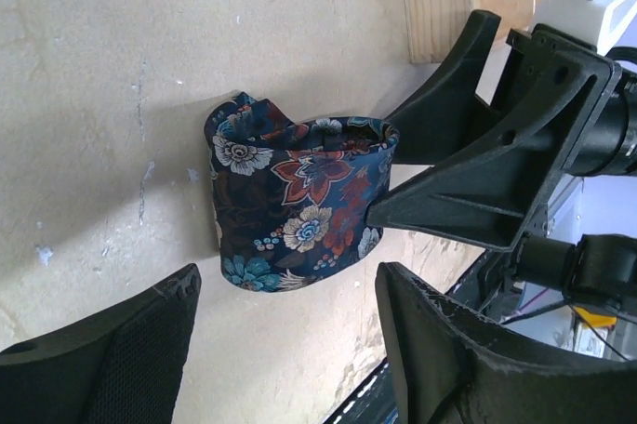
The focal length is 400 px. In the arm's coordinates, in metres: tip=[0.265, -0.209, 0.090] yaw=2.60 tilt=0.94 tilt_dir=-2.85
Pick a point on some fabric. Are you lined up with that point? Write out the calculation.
Fabric: at (300, 173)
Spot straight below the gripper: (228, 244)
Offset right in the picture ≈ 0.018 m
Offset up in the picture ≈ 0.033 m
Picture right, in the arm's axes = (cos(yaw), sin(yaw)) = (cos(2.60), sin(2.60)) = (-0.857, 0.516)
Picture up, in the arm's axes = (-sin(yaw), cos(yaw)) = (-0.516, -0.857)
Move = offset right × picture right + offset up × picture up = 0.018 × (-0.857, 0.516) + 0.033 × (-0.516, -0.857) = (-0.032, -0.019) m
Goal = tip + move = (0.265, -0.209) + (-0.032, -0.019) = (0.233, -0.228) m
Distance to move = √((-0.032)² + (-0.019)²) = 0.037 m
Lined up (within 0.02 m)? 0.037 ≥ 0.02, so no
